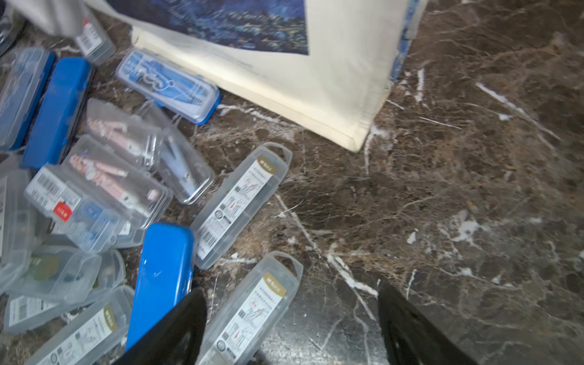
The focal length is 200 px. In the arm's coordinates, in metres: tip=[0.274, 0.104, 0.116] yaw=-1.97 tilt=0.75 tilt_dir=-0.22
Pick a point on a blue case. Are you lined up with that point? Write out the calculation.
Blue case: at (59, 112)
Where the gripper would land, going straight down: (310, 269)
Gap right in the image ≈ -0.336 m
Gap up in the image ≈ 0.179 m
Image right, in the arm's axes = (cos(yaw), sin(yaw)) = (cos(-1.97), sin(-1.97)) = (-0.389, -0.921)
Image up, in the arm's axes = (-sin(yaw), cos(yaw)) = (0.921, -0.389)
Move = gap right * image right + gap up * image up = -0.336 * (-0.389, -0.921) + 0.179 * (0.921, -0.389) = (0.296, 0.240) m
New position = tip + move = (0.274, 0.104) + (0.296, 0.240) = (0.570, 0.344) m
Length of the move = sqrt(0.296^2 + 0.240^2) = 0.381 m
Lined up (within 0.02 m)? 0.381 >= 0.02, so no
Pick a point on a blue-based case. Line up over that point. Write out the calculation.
Blue-based case: at (179, 90)
Where the gripper would land, going straight down: (310, 269)
Gap right in the image ≈ -0.155 m
Gap up in the image ≈ 0.190 m
Image right, in the arm's axes = (cos(yaw), sin(yaw)) = (cos(-1.97), sin(-1.97)) = (-0.389, -0.921)
Image up, in the arm's axes = (-sin(yaw), cos(yaw)) = (0.921, -0.389)
Move = gap right * image right + gap up * image up = -0.155 * (-0.389, -0.921) + 0.190 * (0.921, -0.389) = (0.235, 0.069) m
New position = tip + move = (0.274, 0.104) + (0.235, 0.069) = (0.509, 0.173) m
Length of the move = sqrt(0.235^2 + 0.069^2) = 0.245 m
Lined up already (within 0.02 m)? 0.245 >= 0.02, so no
